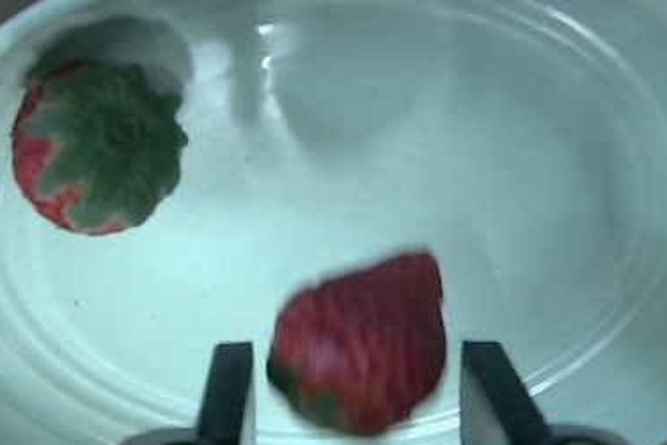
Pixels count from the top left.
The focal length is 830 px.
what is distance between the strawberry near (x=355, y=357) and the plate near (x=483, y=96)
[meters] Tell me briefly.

Between the strawberry near (x=355, y=357) and the plate near (x=483, y=96), the distance is 0.057 meters.

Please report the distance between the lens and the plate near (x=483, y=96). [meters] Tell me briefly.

The depth of the plate near (x=483, y=96) is 0.162 meters.

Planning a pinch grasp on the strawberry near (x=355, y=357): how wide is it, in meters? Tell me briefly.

To grasp the strawberry near (x=355, y=357), the gripper must open about 0.033 meters.

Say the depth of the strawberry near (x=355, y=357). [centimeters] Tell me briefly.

The camera sees the strawberry near (x=355, y=357) at a depth of 14.6 centimeters.

